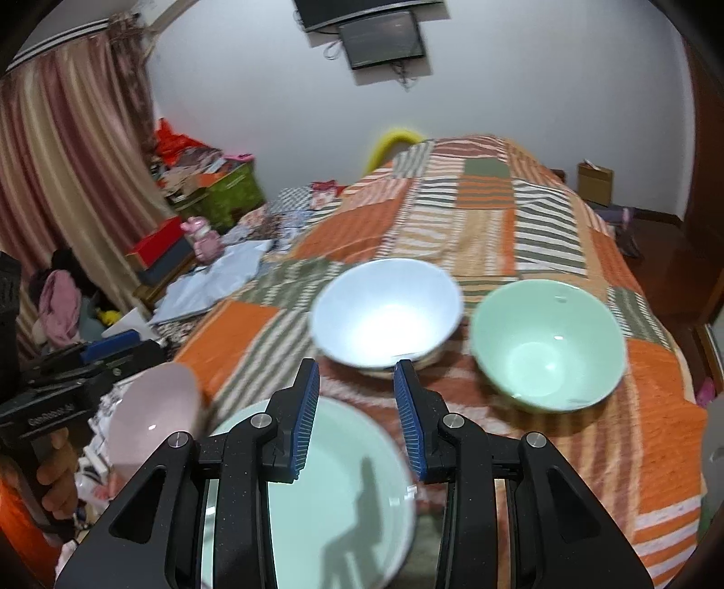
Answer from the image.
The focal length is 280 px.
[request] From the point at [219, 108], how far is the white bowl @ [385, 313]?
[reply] Straight line: 195.4 cm.
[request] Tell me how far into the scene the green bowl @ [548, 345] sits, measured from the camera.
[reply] 22.2 cm or so.
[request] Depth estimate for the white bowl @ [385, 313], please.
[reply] Looks like 31.1 cm.
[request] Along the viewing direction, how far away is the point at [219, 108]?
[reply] Somewhere near 140.5 cm.
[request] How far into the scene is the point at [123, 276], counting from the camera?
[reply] About 126.3 cm.
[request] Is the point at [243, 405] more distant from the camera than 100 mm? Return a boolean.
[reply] True
